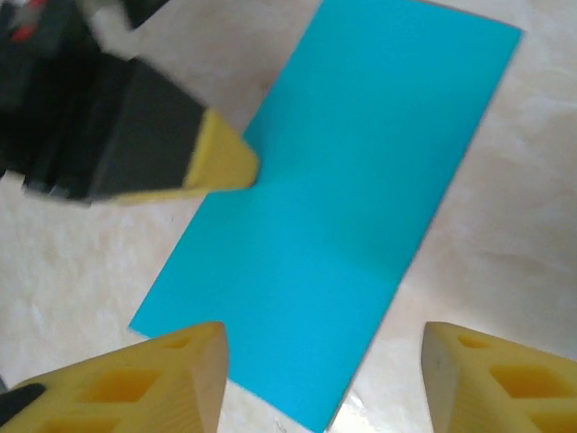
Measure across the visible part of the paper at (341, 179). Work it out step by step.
Actual size ~ 20.3 cm
Edges: (229, 374), (442, 7)
Size in pixels = sqrt((442 - 229)**2 + (374 - 7)**2) = 424 px
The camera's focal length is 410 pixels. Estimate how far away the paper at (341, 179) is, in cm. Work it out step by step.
Depth = focal length * actual size / size in pixels = 410 * 20.3 / 424 = 19.6 cm
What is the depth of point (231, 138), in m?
0.179
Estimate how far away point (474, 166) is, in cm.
17.4
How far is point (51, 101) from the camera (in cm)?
14.2
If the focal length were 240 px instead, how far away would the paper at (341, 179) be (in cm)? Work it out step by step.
Depth = focal length * actual size / size in pixels = 240 * 20.3 / 424 = 11.5 cm
